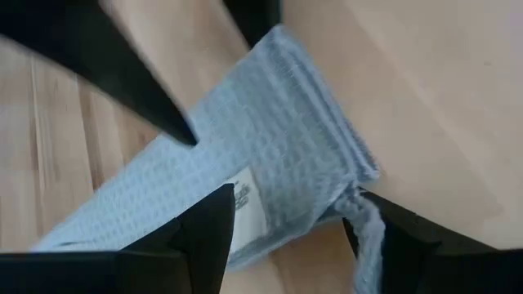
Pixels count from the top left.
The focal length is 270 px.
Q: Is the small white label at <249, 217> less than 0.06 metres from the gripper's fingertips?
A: Yes
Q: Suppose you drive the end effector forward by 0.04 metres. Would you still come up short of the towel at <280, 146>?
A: No
